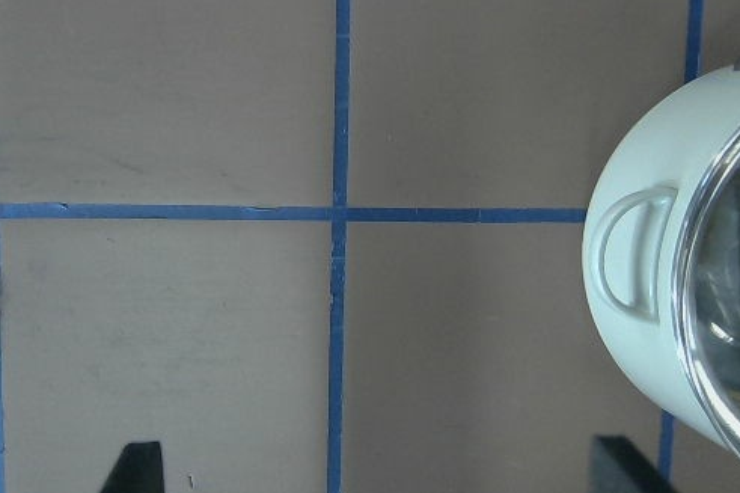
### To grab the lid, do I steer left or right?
right

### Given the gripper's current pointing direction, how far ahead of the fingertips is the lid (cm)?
29.8

